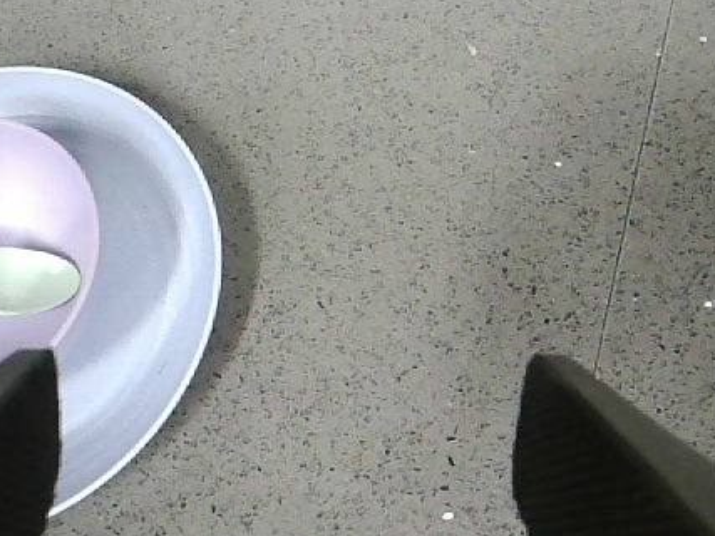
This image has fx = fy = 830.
What is the true 3D distance from pixel (364, 12) to pixel (34, 148)?
(1) 56.6 cm (2) 11.1 cm (3) 32.9 cm (4) 19.1 cm
4
Estimate how far from the lens pixel (364, 12) is.
(1) 142.4 cm (2) 44.4 cm (3) 79.5 cm (4) 254.9 cm
2
Can you measure pixel (518, 304) to pixel (350, 444)?
(1) 55.1 cm (2) 9.7 cm (3) 30.9 cm (4) 17.4 cm
2
How much is the distance from pixel (263, 511) to pixel (605, 319)?
(1) 8.5 cm (2) 16.9 cm
2
From where this photo was taken, how far away is pixel (605, 319)?
(1) 70.0 cm (2) 129.7 cm (3) 37.8 cm
3
What's the distance to pixel (263, 511) from the camera position?
(1) 18.1 cm (2) 35.1 cm
2
